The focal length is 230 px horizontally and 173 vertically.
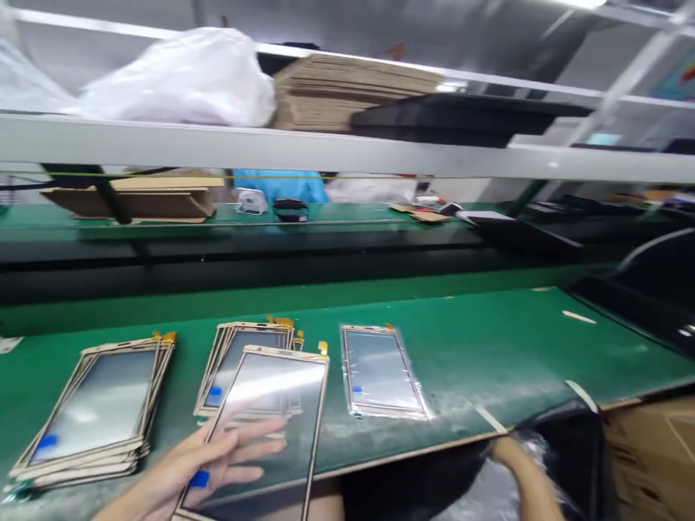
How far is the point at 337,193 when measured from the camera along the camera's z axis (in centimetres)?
207.6

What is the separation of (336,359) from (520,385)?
1.156 feet

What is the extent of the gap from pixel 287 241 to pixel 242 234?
0.222m

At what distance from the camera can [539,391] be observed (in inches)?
20.28

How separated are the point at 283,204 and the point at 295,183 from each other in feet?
0.754

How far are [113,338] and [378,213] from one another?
138.0cm

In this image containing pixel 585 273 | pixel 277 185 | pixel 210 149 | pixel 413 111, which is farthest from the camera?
pixel 277 185

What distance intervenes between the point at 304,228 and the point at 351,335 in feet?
2.621

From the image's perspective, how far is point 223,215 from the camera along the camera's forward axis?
104.8cm

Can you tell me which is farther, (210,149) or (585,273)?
(585,273)

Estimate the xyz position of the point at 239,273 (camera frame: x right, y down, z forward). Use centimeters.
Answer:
(-56.2, 8.5, 111.5)

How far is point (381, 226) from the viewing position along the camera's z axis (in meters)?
1.350

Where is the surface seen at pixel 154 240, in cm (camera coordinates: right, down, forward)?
(-87.7, -12.4, 89.9)

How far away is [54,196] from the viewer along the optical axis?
679 mm

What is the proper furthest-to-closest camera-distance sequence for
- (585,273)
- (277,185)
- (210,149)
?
1. (277,185)
2. (585,273)
3. (210,149)

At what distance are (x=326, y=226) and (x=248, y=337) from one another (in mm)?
909

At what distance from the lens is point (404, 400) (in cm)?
42.0

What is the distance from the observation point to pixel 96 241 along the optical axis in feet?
2.732

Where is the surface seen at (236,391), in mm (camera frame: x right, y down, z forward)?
(-163, 258, 313)

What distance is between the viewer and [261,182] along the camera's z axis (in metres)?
1.216

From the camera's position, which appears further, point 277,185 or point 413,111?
point 277,185

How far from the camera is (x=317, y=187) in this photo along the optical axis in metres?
1.447
